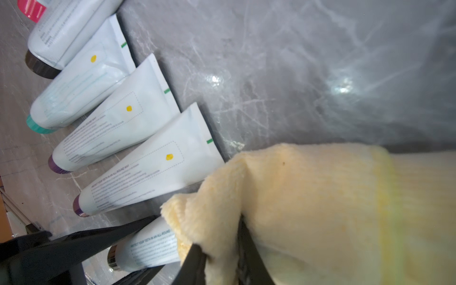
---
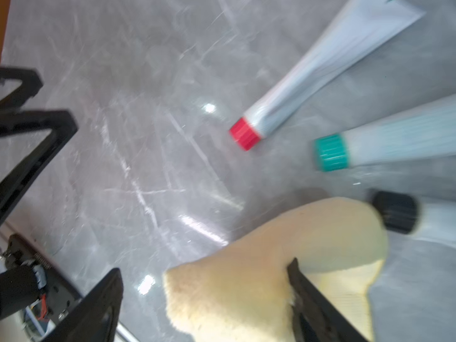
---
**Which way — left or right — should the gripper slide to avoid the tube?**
Left.

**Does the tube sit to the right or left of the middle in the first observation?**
Left.

